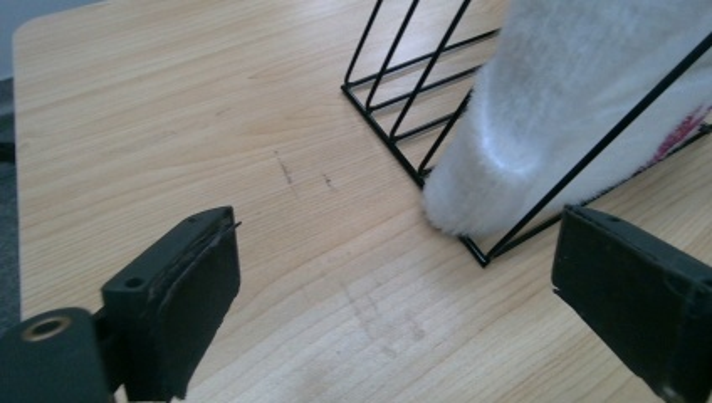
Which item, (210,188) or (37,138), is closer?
(210,188)

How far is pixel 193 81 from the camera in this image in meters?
0.279

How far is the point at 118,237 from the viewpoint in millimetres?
207

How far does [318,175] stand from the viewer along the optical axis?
0.745 feet

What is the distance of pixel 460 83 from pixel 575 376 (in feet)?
0.657

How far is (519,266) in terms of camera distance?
0.193m

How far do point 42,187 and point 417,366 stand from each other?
0.816ft

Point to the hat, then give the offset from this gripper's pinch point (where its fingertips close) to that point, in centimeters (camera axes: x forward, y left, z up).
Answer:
[563,108], offset (3.0, -7.3, 4.5)

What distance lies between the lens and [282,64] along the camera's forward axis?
0.943ft

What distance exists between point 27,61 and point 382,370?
14.42 inches

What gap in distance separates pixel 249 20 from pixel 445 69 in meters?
0.180

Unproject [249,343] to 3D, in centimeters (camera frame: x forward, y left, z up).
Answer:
(17.5, 5.2, -6.8)

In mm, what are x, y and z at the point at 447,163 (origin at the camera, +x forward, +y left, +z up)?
(183, -46, 19)

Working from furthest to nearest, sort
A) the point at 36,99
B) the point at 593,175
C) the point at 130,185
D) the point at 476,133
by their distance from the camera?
the point at 36,99
the point at 130,185
the point at 593,175
the point at 476,133

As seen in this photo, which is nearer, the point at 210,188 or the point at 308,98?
the point at 210,188

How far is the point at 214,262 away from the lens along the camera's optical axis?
0.259ft

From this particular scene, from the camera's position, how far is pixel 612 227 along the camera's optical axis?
3.00 inches

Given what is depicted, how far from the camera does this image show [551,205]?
0.208 m
